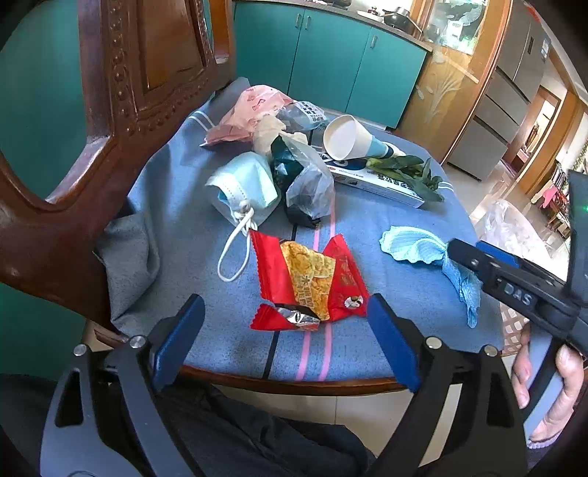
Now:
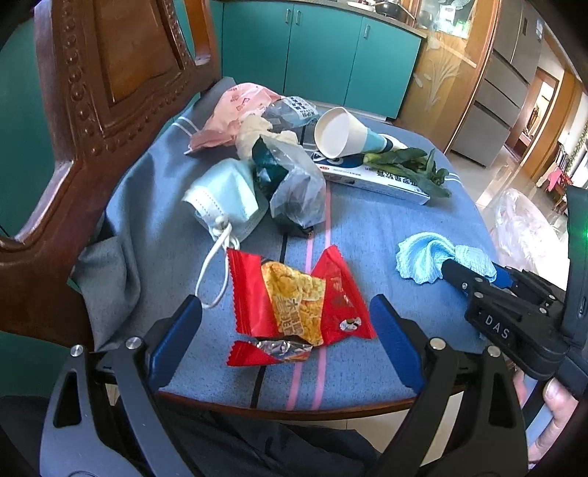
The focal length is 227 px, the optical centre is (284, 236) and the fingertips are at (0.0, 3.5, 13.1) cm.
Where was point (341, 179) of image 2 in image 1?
[345, 180]
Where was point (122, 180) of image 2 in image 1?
[147, 162]
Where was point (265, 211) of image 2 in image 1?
[278, 202]
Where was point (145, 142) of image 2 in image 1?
[171, 130]
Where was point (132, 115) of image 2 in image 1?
[162, 103]
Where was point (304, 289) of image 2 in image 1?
[316, 266]
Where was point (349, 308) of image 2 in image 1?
[353, 286]
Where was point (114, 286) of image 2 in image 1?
[137, 258]
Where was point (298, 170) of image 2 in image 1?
[313, 166]
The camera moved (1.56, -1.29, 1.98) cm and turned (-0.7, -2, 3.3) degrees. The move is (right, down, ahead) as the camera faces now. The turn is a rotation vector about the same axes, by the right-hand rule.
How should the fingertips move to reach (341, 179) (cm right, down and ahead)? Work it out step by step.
Same point in image 1: (345, 180)
Lens distortion: small
With the camera's turn undone = (345, 180) rotated by (0.7, 2, -3.3) degrees = (350, 173)
Disparity in x = 350 - 341 = 9 px, too small to triangulate
Depth ~ 22.1 cm
Right of the camera ~ 5.9 cm
Down from the camera ~ -5.8 cm
From the fingertips = (right, down, depth) - fingertips = (5.9, -5.8, 22.1) - (0.0, 3.5, 13.1) = (5.9, -9.3, 9.0) cm
Between the fingers? no
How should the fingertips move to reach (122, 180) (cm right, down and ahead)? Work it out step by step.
Same point in image 1: (147, 162)
Lens distortion: too large to triangulate
Depth ~ 17.6 cm
Right of the camera ~ -16.0 cm
Down from the camera ~ -5.5 cm
From the fingertips = (right, down, depth) - fingertips = (-16.0, -5.5, 17.6) - (0.0, 3.5, 13.1) = (-16.0, -9.0, 4.5) cm
Between the fingers? no
